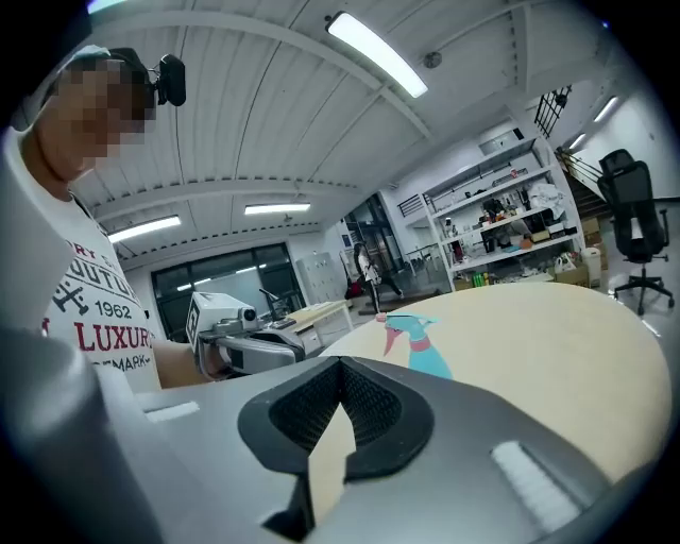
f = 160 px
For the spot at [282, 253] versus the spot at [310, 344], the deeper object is the spot at [282, 253].
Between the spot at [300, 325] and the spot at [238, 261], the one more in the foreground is the spot at [300, 325].
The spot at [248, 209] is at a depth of 2.13 metres.
